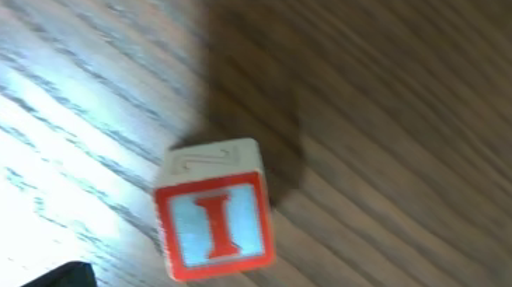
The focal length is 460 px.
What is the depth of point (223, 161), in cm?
13.2
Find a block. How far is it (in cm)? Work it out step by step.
Position in the image: (212, 206)
Edge pixels: (159, 218), (267, 200)
Size in pixels = √((267 - 159)² + (218 - 200)²) = 109 px
Physical size ≈ 2.9 cm
Depth = focal length · physical size / size in pixels = 460 · 2.9 / 109 = 12.2 cm
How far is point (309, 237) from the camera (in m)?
0.17
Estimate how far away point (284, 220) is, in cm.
16.2
